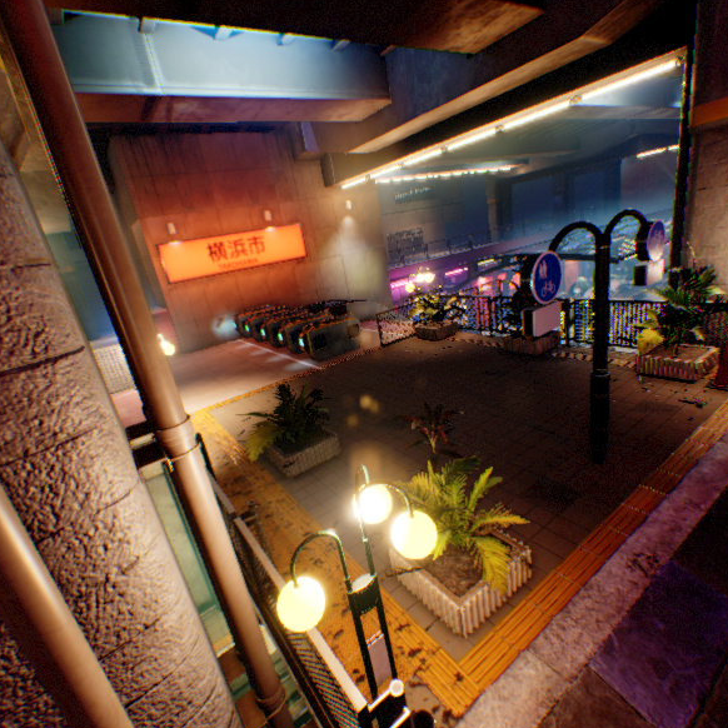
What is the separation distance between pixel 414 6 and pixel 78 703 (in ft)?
35.2

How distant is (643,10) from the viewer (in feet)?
27.8

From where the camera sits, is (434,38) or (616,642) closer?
(616,642)

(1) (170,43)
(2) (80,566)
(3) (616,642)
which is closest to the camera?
(2) (80,566)

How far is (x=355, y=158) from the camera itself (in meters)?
18.1

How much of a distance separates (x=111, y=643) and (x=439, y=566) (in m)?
2.92

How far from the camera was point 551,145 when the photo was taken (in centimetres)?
3619

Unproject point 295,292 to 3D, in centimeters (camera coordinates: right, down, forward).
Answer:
(-352, -369, 2085)

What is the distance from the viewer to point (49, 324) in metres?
1.85

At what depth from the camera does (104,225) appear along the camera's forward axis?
219cm

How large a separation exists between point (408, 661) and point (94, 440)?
131 inches

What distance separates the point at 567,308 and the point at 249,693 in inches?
392

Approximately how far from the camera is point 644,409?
7.02 m

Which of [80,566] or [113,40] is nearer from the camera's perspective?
[80,566]

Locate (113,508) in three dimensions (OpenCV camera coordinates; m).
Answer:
(-1.31, 0.76, 2.08)

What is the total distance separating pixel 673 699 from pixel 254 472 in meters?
6.12

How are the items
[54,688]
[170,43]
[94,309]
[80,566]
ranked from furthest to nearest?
[94,309] > [170,43] > [80,566] > [54,688]

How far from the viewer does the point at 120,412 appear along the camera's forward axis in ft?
33.3

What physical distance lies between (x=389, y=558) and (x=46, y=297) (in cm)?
434

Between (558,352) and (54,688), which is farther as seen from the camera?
(558,352)

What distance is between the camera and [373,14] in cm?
796

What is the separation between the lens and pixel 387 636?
282cm

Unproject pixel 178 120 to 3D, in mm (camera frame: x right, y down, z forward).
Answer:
(-5354, -6996, 11757)
